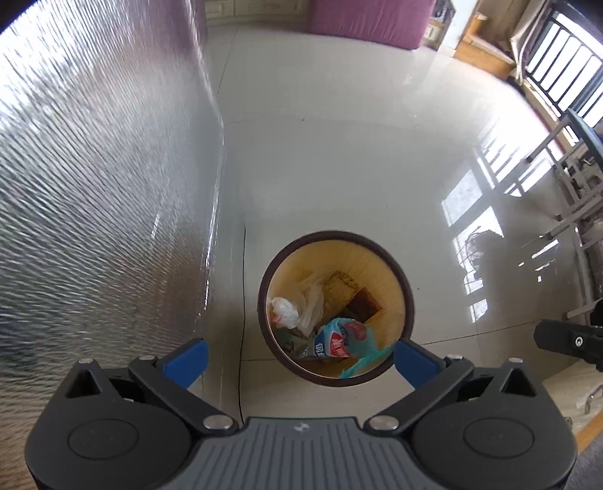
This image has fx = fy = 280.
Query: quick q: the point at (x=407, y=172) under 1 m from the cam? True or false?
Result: true
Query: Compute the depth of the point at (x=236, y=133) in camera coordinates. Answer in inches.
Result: About 33.1 in from the camera.
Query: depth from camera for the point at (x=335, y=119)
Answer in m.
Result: 0.911 m.
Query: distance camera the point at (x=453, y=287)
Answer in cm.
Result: Around 72.8 cm.
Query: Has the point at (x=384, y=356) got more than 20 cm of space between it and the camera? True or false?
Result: true
